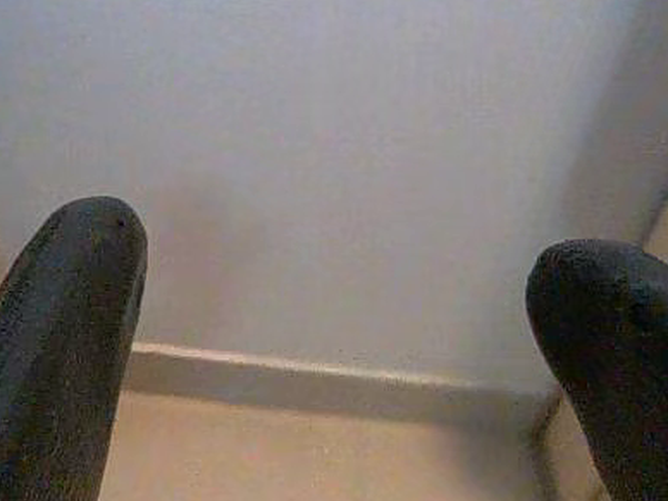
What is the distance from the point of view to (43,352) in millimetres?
64

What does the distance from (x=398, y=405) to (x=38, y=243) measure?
33.88 inches

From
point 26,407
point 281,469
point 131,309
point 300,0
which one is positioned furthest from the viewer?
point 281,469

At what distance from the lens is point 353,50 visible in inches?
23.35

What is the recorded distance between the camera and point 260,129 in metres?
0.652

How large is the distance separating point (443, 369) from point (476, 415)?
87mm

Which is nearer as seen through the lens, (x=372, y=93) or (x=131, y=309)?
(x=131, y=309)

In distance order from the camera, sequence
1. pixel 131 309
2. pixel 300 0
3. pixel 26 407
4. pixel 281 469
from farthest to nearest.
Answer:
pixel 281 469 → pixel 300 0 → pixel 131 309 → pixel 26 407

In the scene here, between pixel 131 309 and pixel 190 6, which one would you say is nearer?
pixel 131 309

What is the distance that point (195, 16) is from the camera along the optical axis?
1.884 ft

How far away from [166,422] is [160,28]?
515mm

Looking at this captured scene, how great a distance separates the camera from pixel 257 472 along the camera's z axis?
2.829 feet

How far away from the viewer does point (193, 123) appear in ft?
2.130

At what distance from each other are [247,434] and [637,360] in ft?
2.796

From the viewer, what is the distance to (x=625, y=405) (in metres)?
0.082

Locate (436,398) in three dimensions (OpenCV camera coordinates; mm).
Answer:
(126, 184, 896)

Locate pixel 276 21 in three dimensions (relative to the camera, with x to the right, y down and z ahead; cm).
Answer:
(-4.9, -19.4, 57.6)

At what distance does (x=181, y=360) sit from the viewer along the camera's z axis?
0.883m

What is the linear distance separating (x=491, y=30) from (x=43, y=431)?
1.880 feet

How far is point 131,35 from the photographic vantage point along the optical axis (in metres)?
0.587

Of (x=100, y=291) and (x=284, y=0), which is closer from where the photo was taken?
(x=100, y=291)

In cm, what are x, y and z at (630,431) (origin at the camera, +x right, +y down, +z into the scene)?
(3.3, 2.0, 8.2)

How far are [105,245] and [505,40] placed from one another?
555mm
